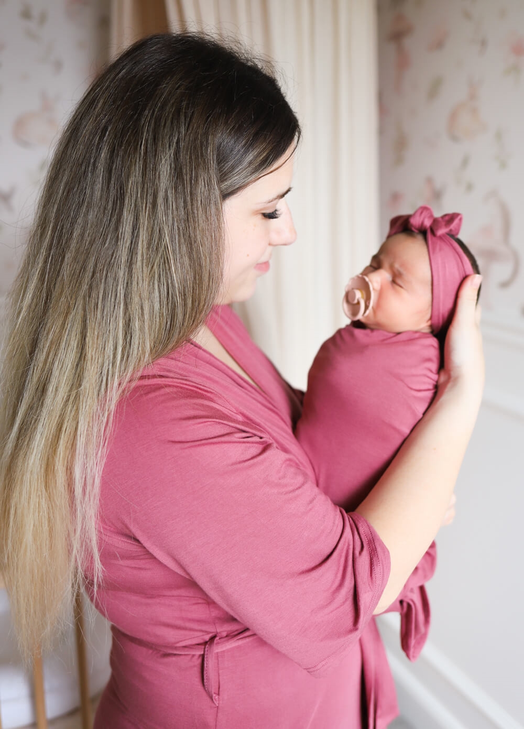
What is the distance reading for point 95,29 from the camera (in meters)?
1.90

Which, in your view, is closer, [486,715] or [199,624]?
[199,624]

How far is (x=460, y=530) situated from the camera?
67.9 inches

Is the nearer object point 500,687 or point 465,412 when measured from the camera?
point 465,412

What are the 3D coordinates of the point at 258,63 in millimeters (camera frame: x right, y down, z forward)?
(-6, -473, 988)

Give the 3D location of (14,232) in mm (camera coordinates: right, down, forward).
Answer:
(-762, -406, 1938)

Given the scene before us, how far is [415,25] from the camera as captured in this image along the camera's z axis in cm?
168

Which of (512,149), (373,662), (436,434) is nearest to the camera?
(436,434)

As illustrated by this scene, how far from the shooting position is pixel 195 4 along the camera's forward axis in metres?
1.26

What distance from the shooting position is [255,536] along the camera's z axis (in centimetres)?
68

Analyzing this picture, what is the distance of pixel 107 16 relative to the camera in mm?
1893

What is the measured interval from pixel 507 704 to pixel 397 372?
1.17 metres

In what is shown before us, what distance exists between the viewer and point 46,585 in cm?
85

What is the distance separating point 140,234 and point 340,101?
0.99m

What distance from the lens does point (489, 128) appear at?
1508 millimetres

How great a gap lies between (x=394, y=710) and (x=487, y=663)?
74cm

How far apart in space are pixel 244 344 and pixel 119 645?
50cm

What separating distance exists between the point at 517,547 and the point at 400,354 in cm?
88

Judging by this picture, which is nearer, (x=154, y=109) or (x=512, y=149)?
(x=154, y=109)

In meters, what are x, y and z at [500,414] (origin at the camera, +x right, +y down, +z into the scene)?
(0.59, 0.12, 1.56)

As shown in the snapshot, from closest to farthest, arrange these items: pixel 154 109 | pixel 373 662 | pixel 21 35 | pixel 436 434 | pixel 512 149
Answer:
pixel 154 109
pixel 436 434
pixel 373 662
pixel 512 149
pixel 21 35

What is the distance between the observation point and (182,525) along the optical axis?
670mm

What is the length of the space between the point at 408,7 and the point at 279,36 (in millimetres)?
530
